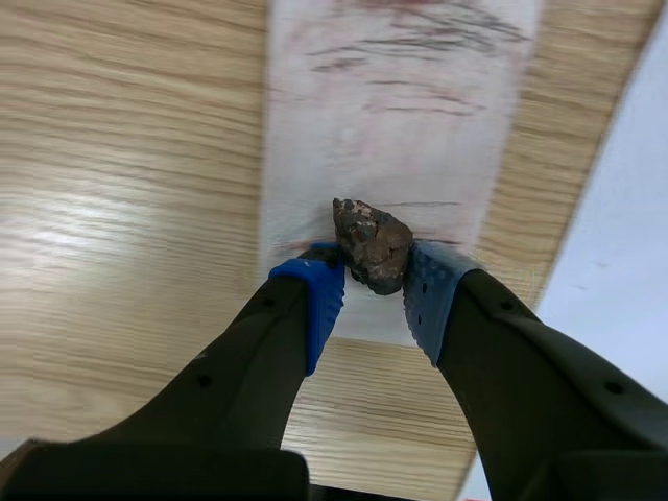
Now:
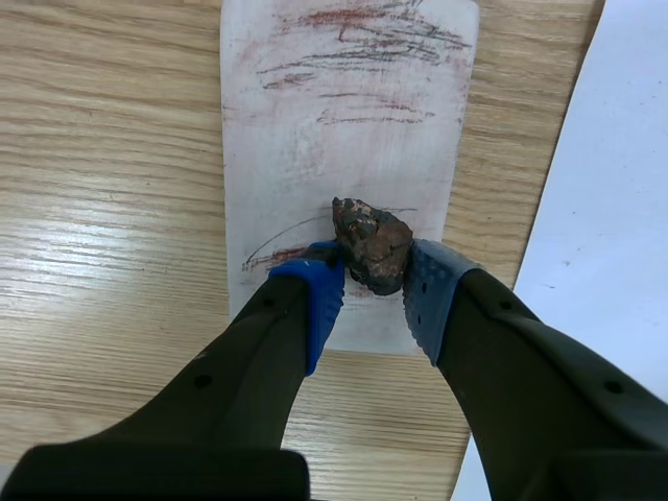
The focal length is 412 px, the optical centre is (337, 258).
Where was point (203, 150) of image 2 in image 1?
[240, 131]
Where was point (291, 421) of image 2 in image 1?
[304, 408]
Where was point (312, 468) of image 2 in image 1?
[323, 456]
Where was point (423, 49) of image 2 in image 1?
[479, 40]
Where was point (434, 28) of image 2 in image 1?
[494, 19]
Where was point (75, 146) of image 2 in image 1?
[110, 120]
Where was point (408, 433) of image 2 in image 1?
[423, 426]
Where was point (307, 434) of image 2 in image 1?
[320, 421]
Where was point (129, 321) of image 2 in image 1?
[152, 301]
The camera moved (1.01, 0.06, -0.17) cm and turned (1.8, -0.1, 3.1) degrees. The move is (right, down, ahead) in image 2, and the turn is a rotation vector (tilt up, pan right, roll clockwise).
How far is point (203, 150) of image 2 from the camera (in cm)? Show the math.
In image 1: (240, 131)
Lens distortion: small
With the camera's turn undone = (240, 131) rotated by (-1.8, 0.1, -3.1) degrees = (235, 150)
Parallax in x = 235 - 203 = 32 px
Pixels from centre = 235 - 337 = -102 px
Depth = (focal length * move right - pixels from centre * move ahead) / parallax = (412 * 1.01 - (-102) * (-0.17)) / 32 = (416.12 - 17.34) / 32 = 398.78 / 32 = 12.5 cm
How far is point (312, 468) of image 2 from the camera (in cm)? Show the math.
In image 1: (323, 456)
Lens distortion: small
With the camera's turn undone = (323, 456) rotated by (-1.8, 0.1, -3.1) degrees = (335, 473)
Parallax in x = 335 - 312 = 23 px
Pixels from centre = 335 - 337 = -2 px
Depth = (focal length * move right - pixels from centre * move ahead) / parallax = (412 * 1.01 - (-2) * (-0.17)) / 23 = (416.12 - 0.34) / 23 = 415.78 / 23 = 18.1 cm
